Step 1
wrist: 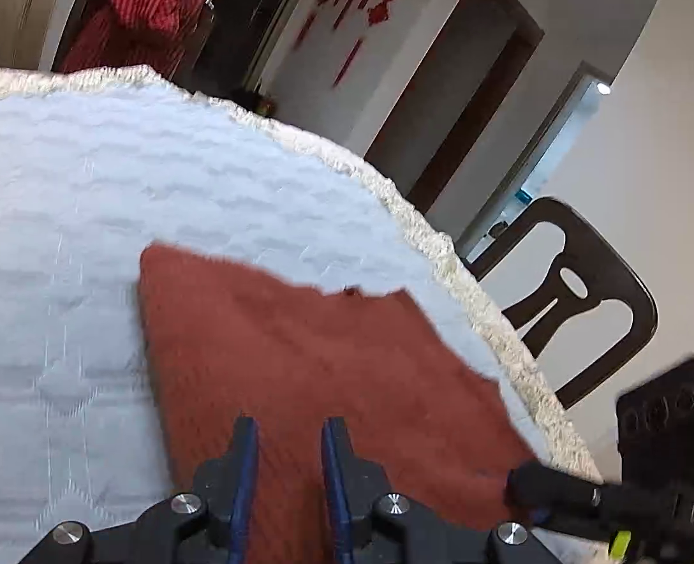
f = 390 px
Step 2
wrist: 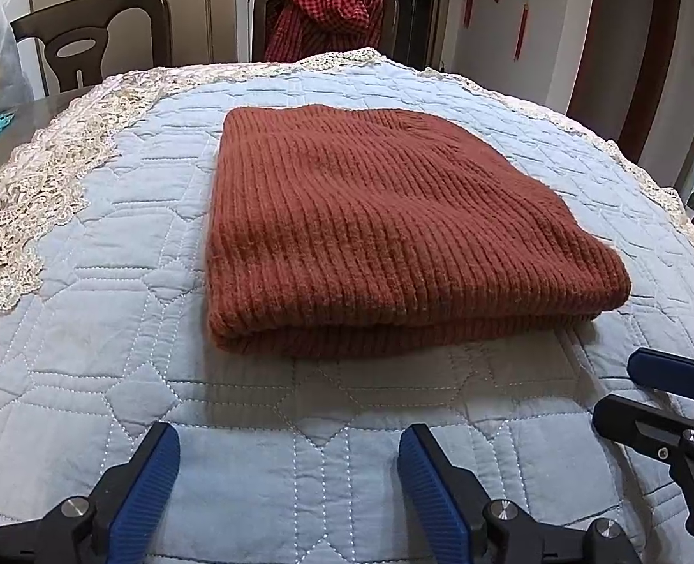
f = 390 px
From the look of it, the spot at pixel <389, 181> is 17 centimetres from the camera.
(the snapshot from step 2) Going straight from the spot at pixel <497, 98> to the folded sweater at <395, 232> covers 50 centimetres.
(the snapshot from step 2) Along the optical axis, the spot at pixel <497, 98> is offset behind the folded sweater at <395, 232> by 38 centimetres.
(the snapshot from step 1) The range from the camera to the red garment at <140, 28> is 69 centimetres.
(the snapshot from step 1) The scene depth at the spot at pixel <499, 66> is 260 centimetres.
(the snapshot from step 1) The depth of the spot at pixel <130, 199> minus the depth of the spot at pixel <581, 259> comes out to -45 centimetres.
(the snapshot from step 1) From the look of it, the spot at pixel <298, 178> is 44 centimetres from the camera.
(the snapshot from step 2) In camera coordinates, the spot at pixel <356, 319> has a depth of 12 centimetres.
